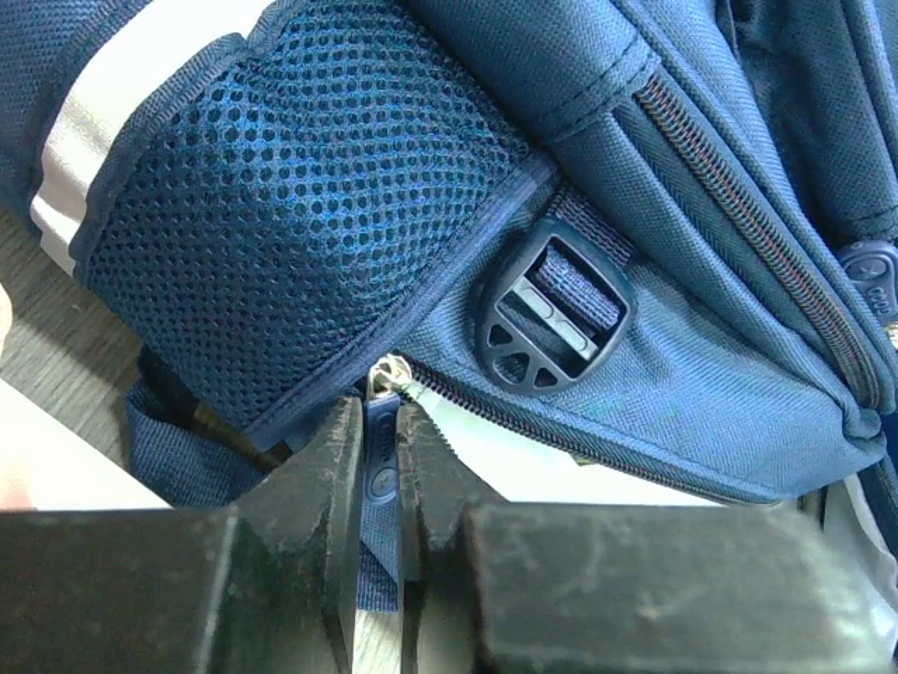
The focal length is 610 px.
(1) how far from the zipper @ 817,301 are the gripper tips right now
(in cm)
Solution: 11.3
